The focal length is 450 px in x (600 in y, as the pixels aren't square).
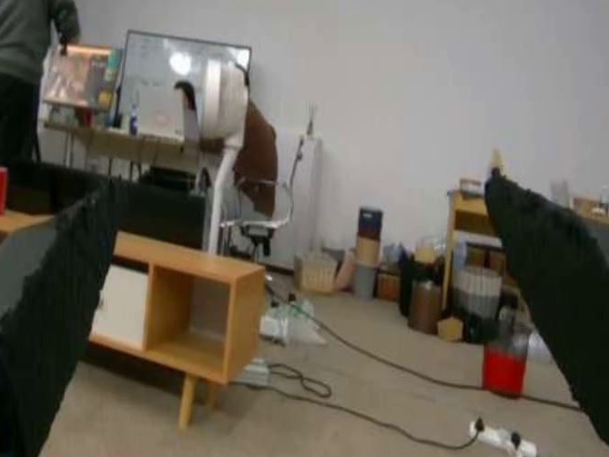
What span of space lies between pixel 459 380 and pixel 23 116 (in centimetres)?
251.2

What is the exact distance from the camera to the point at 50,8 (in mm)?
2338

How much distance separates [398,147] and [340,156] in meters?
0.544

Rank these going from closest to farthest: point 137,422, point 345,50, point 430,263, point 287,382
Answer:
point 137,422 → point 287,382 → point 430,263 → point 345,50

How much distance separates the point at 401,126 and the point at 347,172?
0.596 m

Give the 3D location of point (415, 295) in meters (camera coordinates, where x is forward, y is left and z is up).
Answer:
(3.124, -0.747, -0.340)

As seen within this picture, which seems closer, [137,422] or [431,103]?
[137,422]

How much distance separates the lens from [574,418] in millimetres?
2094

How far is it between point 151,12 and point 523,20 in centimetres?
369.6

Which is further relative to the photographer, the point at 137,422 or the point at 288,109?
the point at 288,109

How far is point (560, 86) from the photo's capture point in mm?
3864

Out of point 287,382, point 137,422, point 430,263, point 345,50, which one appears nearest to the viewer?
point 137,422

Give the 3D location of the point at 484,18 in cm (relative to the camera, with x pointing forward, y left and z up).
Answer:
(398.6, -158.4, 139.7)

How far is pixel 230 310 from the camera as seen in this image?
1.301 meters

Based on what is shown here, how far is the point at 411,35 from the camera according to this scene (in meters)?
4.131

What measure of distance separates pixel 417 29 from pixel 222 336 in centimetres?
328.6

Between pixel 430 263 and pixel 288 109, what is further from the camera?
pixel 288 109

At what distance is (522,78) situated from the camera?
12.887 ft

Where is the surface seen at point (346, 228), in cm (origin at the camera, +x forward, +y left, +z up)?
(430.0, -38.5, 0.6)

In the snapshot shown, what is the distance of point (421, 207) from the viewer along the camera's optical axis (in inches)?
162.62

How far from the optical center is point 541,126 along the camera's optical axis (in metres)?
3.902

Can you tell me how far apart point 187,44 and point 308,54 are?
4.246 feet

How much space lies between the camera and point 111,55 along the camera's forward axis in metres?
2.998
